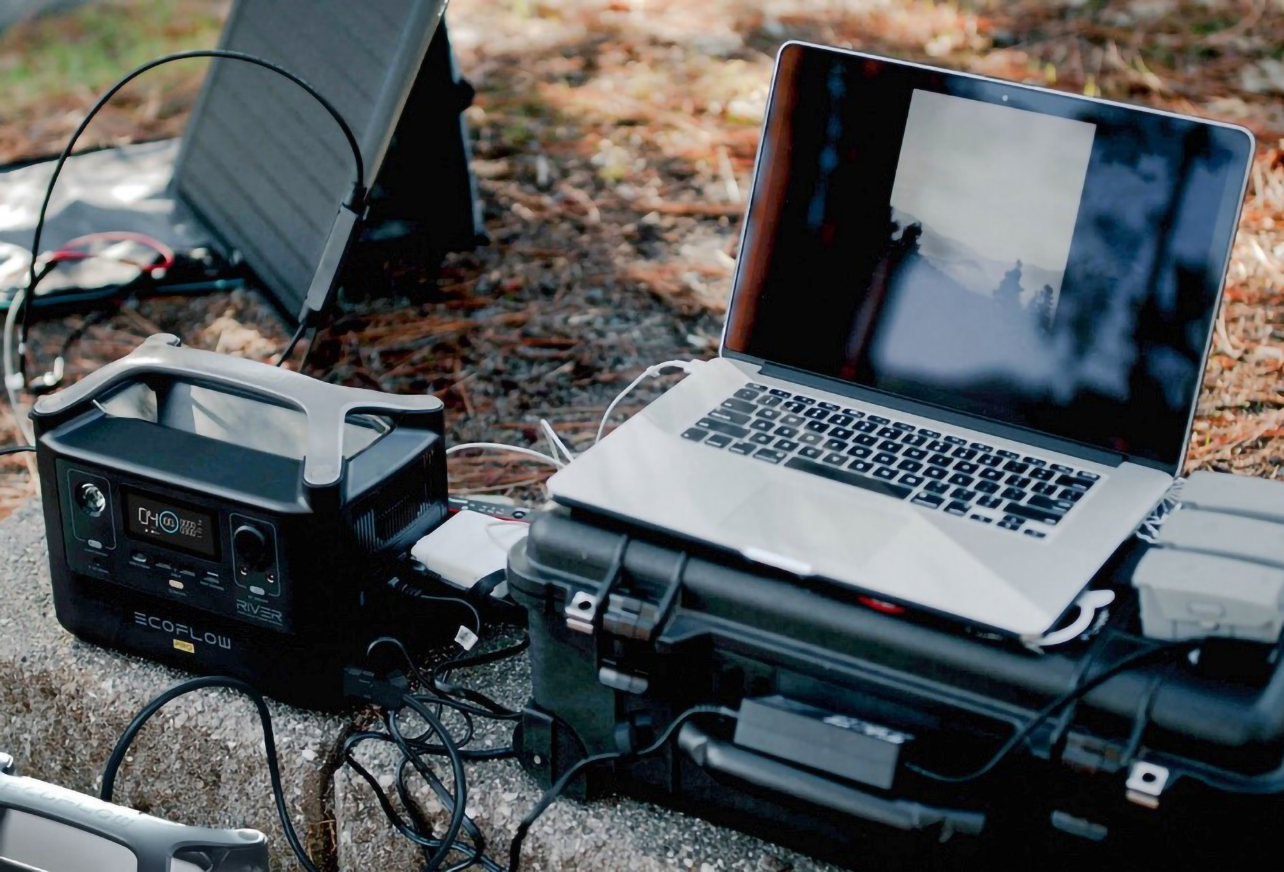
camera-to-laptop near (x=944, y=340) distance:
132 centimeters.
real distance the laptop near (x=944, y=340) to the portable power station near (x=231, y=512):
47 centimeters.
the laptop power cord-the laptop key near (x=850, y=477) closer to camera:
The laptop key.
